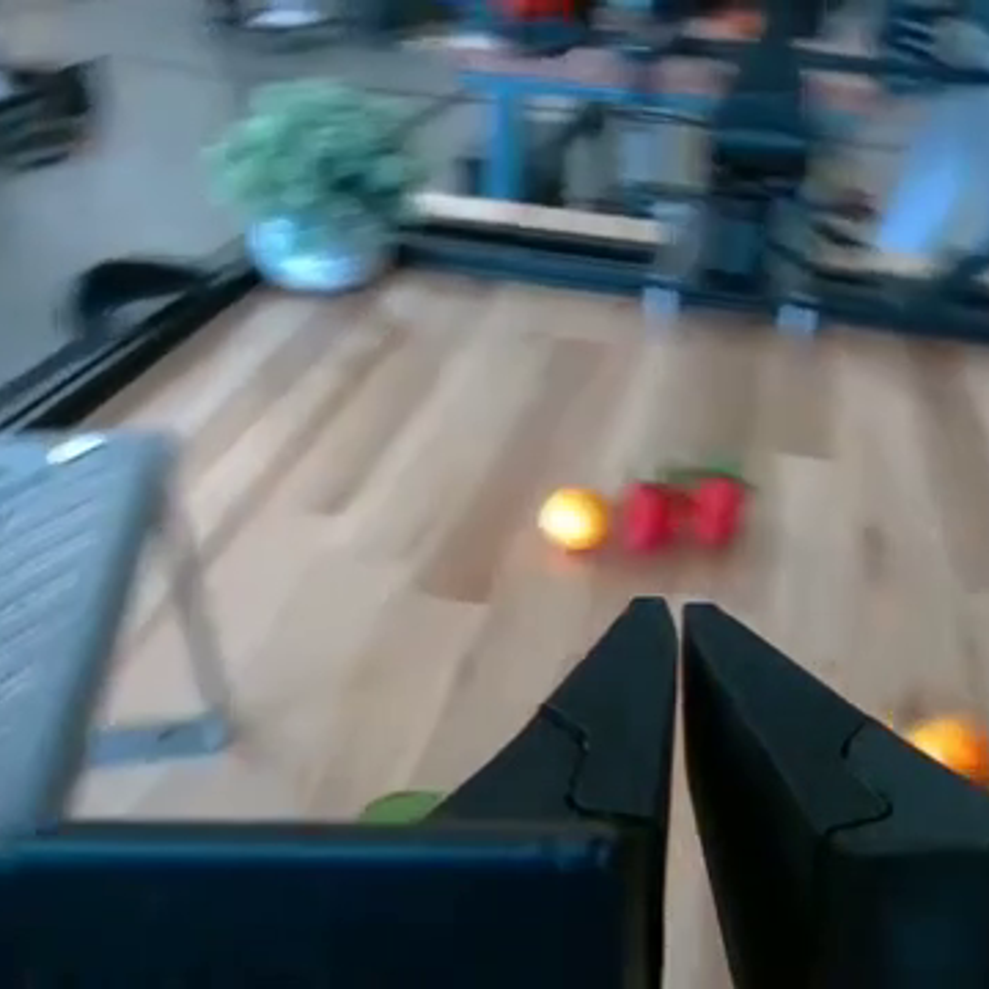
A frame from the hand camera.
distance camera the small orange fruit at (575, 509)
The camera is separated from the small orange fruit at (575, 509) by 44.3 centimetres.
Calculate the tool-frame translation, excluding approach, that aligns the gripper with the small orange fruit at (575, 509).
The in-plane displacement from the gripper axis to the small orange fruit at (575, 509) amounts to 1.9 centimetres to the left and 10.0 centimetres down.
